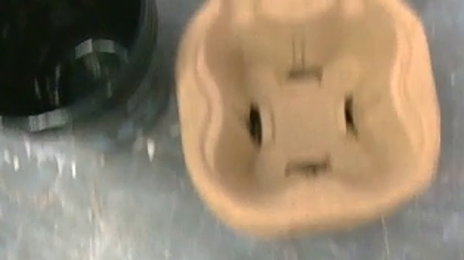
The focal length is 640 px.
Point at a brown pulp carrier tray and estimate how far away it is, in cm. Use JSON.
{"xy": [305, 70], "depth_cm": 30.3}
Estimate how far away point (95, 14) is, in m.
0.30
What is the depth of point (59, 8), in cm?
29.7
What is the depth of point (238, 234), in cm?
33.8
